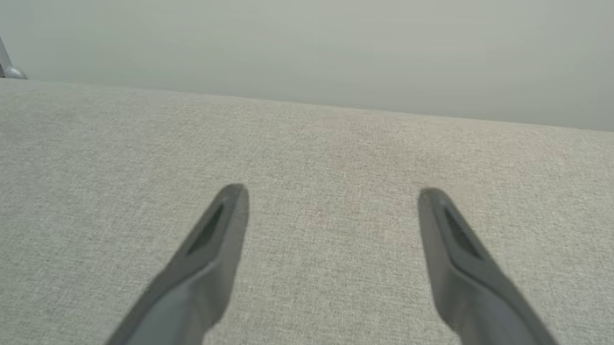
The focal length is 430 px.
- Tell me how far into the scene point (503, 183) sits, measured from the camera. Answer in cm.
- 34.9cm.
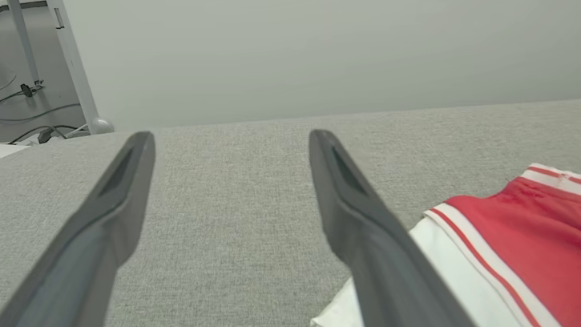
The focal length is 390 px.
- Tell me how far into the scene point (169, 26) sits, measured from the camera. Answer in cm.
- 57.7cm.
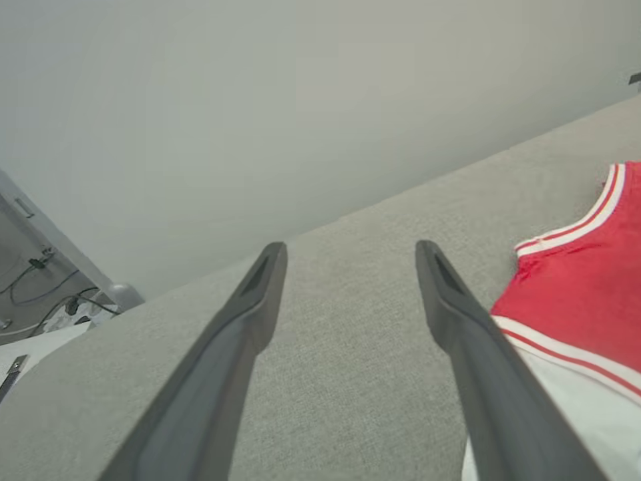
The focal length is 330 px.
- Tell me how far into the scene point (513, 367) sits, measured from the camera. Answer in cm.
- 6.1cm.
